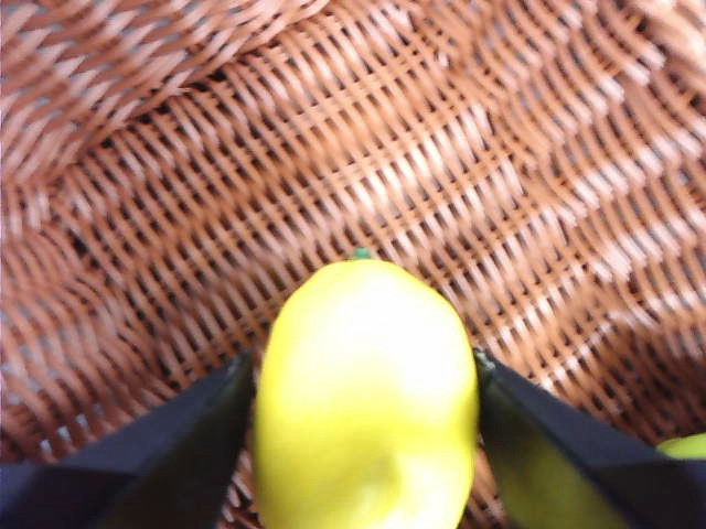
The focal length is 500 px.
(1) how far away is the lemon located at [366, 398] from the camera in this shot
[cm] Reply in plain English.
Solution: It's roughly 10.0 centimetres from the lens.
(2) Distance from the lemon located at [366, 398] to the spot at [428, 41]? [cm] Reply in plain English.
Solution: Just about 12.4 centimetres.
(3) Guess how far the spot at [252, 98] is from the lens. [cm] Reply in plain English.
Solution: Estimated at 16.4 centimetres.
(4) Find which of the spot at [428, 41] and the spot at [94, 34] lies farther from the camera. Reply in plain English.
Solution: The more distant is the spot at [428, 41].
